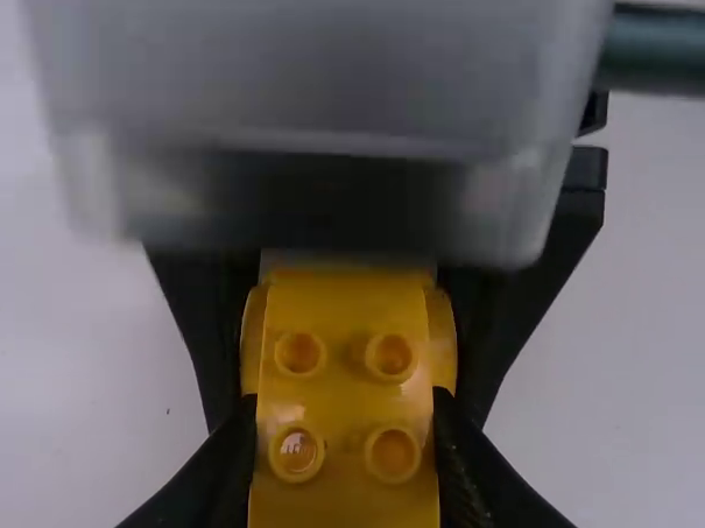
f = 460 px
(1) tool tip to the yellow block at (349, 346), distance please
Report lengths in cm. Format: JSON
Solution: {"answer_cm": 1.8}
